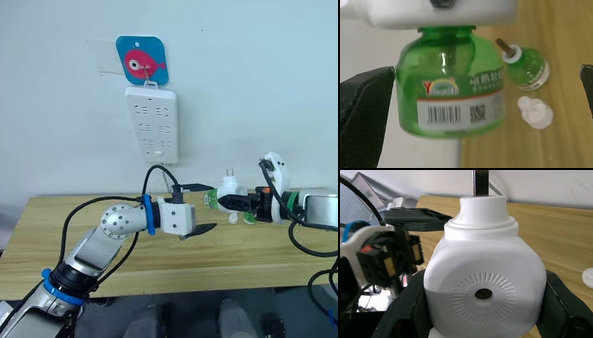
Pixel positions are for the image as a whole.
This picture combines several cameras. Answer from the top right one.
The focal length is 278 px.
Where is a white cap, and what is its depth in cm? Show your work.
Location: (535, 113)
Edges: (520, 97), (549, 125)
Size in the image = sqrt((549 - 520)^2 + (125 - 97)^2) = 40 px
Real size ≈ 4.0 cm
Depth = focal length * real size / size in the image = 278 * 4.0 / 40 = 27.8 cm
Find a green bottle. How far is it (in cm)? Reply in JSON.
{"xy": [449, 82], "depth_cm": 9.5}
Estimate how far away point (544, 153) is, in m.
0.272
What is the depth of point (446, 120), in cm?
9.5
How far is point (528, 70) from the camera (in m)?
0.302
